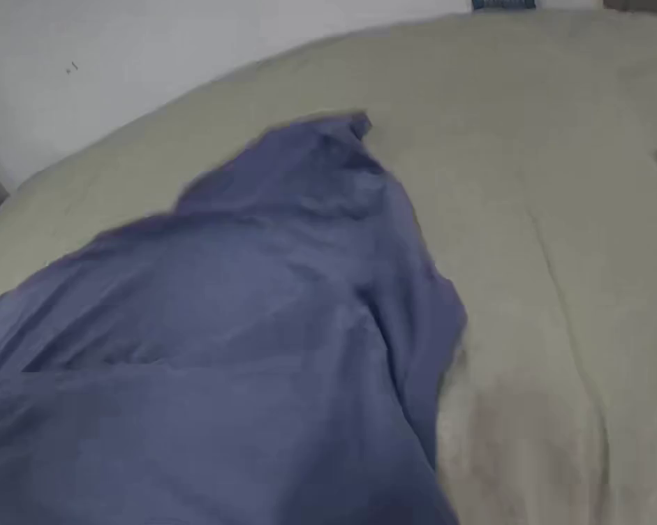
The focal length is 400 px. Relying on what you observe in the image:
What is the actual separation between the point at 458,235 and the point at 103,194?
573 millimetres

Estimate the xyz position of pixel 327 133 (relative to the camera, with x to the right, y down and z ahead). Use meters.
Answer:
(-0.003, -0.128, 0.387)

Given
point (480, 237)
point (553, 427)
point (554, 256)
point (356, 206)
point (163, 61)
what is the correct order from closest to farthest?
1. point (553, 427)
2. point (554, 256)
3. point (480, 237)
4. point (356, 206)
5. point (163, 61)

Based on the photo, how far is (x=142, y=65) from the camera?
1.087m

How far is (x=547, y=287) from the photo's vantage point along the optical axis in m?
0.214

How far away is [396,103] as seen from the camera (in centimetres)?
45.4

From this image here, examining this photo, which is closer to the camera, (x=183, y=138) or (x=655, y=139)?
(x=655, y=139)

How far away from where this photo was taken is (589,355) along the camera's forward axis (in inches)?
6.95

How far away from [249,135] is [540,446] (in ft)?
1.614

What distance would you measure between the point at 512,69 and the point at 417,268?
1.269 ft

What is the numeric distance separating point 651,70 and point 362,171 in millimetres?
431

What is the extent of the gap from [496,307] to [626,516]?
13.6 centimetres

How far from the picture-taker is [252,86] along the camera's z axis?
0.763 meters

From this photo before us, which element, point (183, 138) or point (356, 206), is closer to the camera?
point (356, 206)

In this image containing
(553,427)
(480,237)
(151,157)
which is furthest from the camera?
(151,157)

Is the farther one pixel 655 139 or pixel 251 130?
pixel 251 130

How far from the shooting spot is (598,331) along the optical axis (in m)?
0.183

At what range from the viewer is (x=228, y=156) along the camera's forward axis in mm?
491

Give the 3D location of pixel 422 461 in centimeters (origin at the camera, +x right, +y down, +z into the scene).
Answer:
(4.1, 8.8, 15.8)

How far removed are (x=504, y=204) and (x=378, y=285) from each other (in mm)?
121

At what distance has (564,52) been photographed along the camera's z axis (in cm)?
47.6

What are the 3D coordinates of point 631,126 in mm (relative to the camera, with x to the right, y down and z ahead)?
(286, -154, 305)

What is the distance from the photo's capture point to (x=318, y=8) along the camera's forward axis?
0.984 metres
